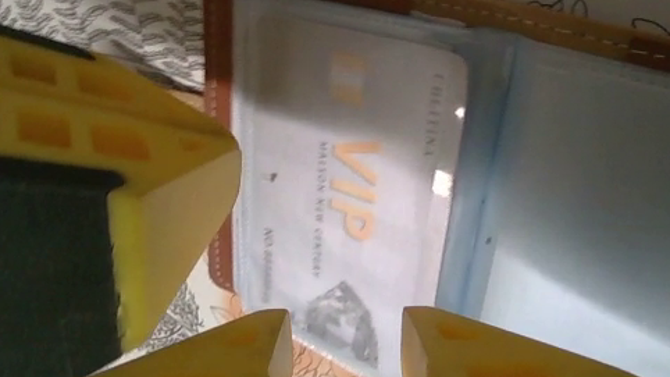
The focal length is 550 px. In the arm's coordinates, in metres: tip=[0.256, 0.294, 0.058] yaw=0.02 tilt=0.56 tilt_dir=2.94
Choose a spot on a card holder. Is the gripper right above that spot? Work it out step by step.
Card holder: at (218, 28)
Where the gripper would land: (424, 243)
Gap right in the image ≈ -0.062 m
Gap up in the image ≈ 0.042 m
Image right, in the arm's axes = (cos(yaw), sin(yaw)) = (cos(0.02), sin(0.02)) = (1.000, 0.020)
Image up, in the arm's axes = (-sin(yaw), cos(yaw)) = (-0.020, 1.000)
Move = gap right × image right + gap up × image up = -0.062 × (1.000, 0.020) + 0.042 × (-0.020, 1.000) = (-0.063, 0.041) m
New position = tip + move = (0.256, 0.294) + (-0.063, 0.041) = (0.193, 0.335) m
Distance to move = √((-0.063)² + 0.041²) = 0.075 m
Lined up (within 0.02 m)? 0.075 ≥ 0.02, so no
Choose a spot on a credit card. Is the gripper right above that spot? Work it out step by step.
Credit card: at (364, 195)
Where the gripper would land: (424, 243)
Gap right in the image ≈ -0.015 m
Gap up in the image ≈ 0.007 m
Image right, in the arm's axes = (cos(yaw), sin(yaw)) = (cos(0.02), sin(0.02)) = (1.000, 0.020)
Image up, in the arm's axes = (-sin(yaw), cos(yaw)) = (-0.020, 1.000)
Move = gap right × image right + gap up × image up = -0.015 × (1.000, 0.020) + 0.007 × (-0.020, 1.000) = (-0.015, 0.007) m
New position = tip + move = (0.256, 0.294) + (-0.015, 0.007) = (0.241, 0.301) m
Distance to move = √((-0.015)² + 0.007²) = 0.017 m
Lined up (within 0.02 m)? 0.017 < 0.02, so yes
